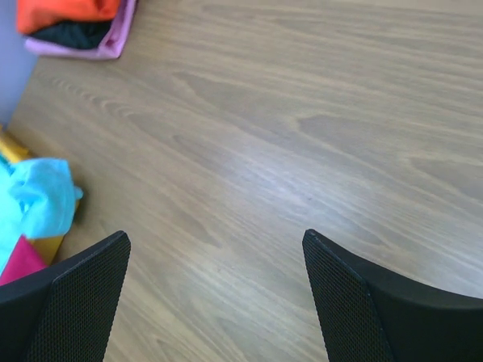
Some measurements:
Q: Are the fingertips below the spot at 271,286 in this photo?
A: No.
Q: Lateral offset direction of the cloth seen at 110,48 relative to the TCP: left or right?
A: Left.
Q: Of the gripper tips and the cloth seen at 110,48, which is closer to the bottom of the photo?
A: The gripper tips are closer to the bottom edge than the cloth seen at 110,48.
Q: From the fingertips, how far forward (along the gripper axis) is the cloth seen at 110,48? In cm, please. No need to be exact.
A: 39 centimetres from the fingertips.
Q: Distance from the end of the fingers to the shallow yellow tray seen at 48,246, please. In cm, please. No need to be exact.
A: roughly 38 centimetres
